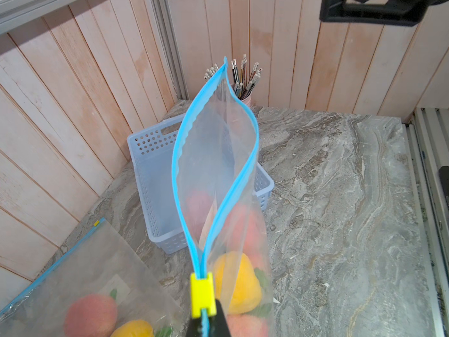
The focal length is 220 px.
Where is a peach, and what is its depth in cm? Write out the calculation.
Location: (89, 322)
Endpoints: (65, 320), (116, 320)
Size in pixels = 116 − 65 = 51 px
Actual size ≈ 7.8 cm
Depth = focal length × actual size / size in pixels = 220 × 7.8 / 51 = 33.6 cm
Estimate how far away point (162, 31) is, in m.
0.66
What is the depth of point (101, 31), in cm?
49.8
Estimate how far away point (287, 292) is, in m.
0.37
